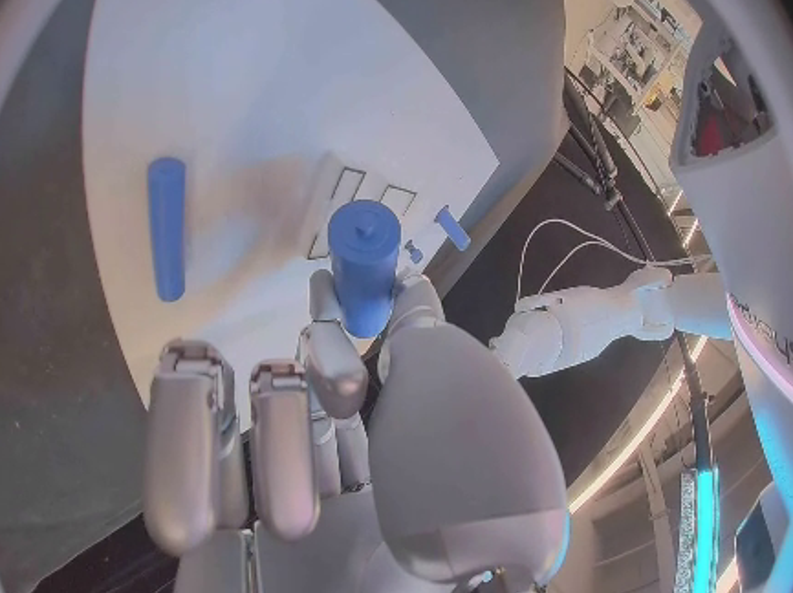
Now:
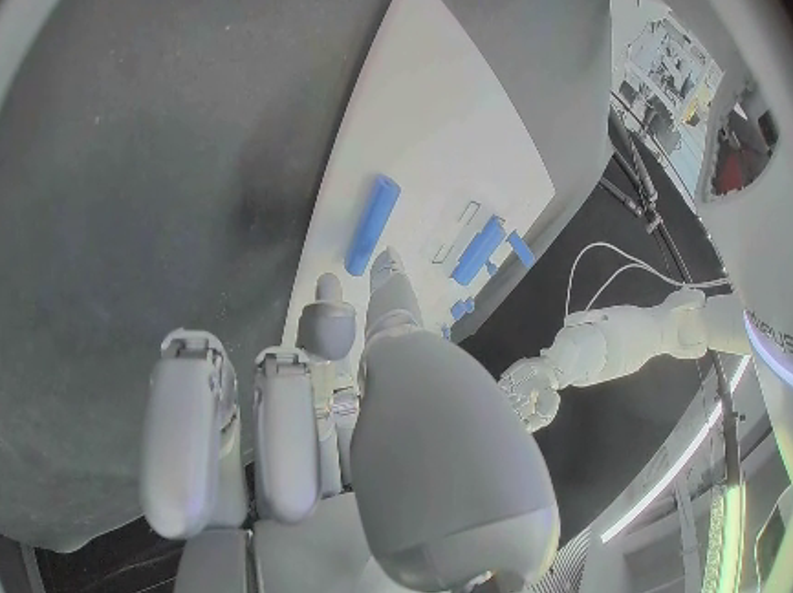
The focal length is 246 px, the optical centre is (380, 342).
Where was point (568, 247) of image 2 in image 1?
[519, 226]
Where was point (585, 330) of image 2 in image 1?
[538, 316]
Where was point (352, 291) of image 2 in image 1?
[205, 315]
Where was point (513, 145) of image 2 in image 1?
[420, 94]
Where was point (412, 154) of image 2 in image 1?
[220, 122]
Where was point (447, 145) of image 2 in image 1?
[286, 97]
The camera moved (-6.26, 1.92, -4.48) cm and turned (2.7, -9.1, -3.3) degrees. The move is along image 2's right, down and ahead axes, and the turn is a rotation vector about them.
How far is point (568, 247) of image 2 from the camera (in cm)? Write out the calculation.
Same point in image 1: (519, 226)
Lens distortion: too large to triangulate
Estimated depth ≈ 63.2 cm
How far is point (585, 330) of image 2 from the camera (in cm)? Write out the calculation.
Same point in image 1: (538, 316)
Lens distortion: too large to triangulate
Estimated depth ≈ 35.7 cm
